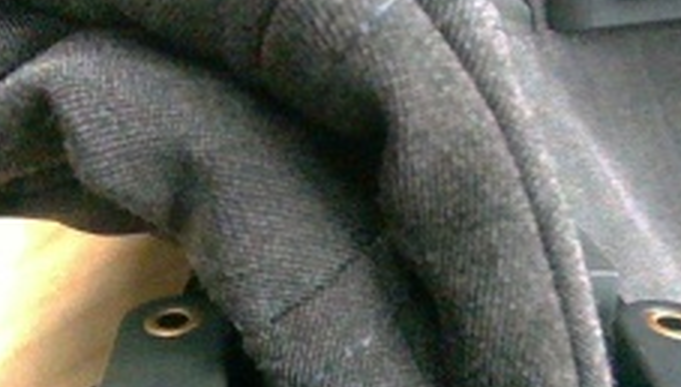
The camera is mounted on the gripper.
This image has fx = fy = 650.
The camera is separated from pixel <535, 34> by 15.9cm.
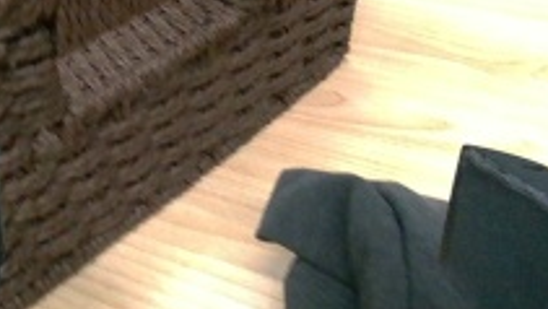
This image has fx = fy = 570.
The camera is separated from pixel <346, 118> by 28.5cm.
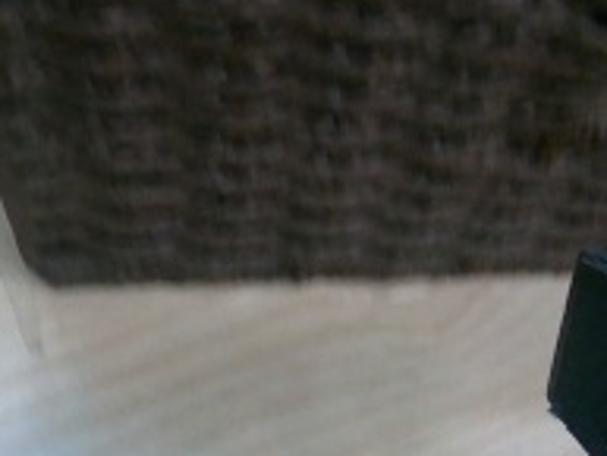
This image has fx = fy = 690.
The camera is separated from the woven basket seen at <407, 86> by 15.8cm.
